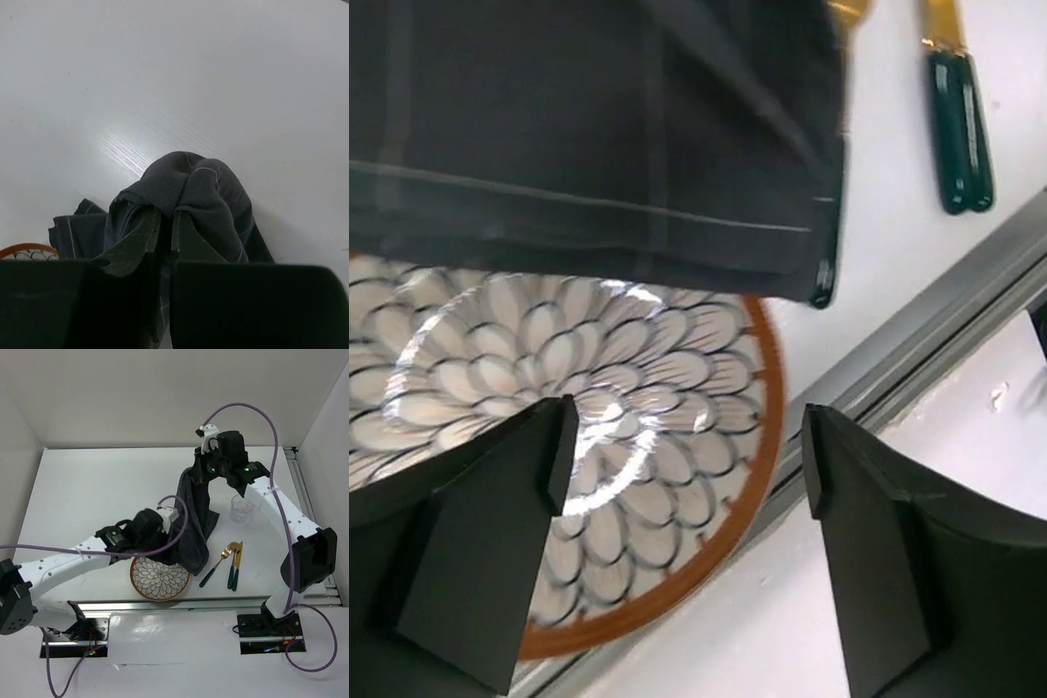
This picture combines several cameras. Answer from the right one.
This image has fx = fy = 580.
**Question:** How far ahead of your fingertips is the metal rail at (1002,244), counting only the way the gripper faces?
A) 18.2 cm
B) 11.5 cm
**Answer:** A)

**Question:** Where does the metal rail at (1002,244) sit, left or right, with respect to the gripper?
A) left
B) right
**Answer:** B)

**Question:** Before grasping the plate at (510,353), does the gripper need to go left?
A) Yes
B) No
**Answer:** A)

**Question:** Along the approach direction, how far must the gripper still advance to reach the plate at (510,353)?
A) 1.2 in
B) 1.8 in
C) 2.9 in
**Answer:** C)

